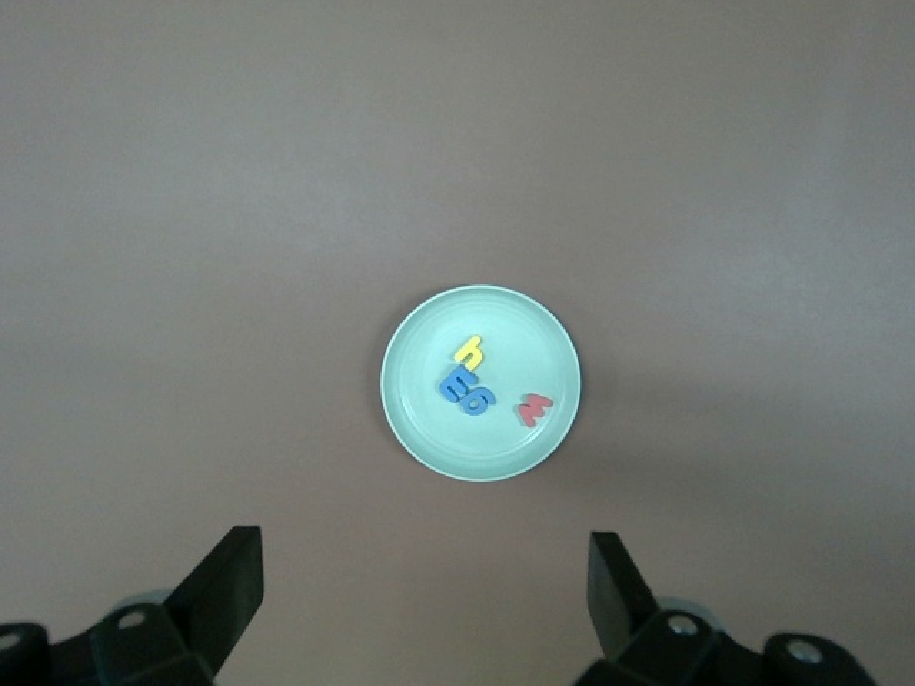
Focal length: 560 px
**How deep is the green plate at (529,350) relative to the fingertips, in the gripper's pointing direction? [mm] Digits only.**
411

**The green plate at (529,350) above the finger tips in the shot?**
yes

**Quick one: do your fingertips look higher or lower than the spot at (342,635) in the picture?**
higher

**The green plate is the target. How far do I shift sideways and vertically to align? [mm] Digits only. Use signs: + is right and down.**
(79, -25)

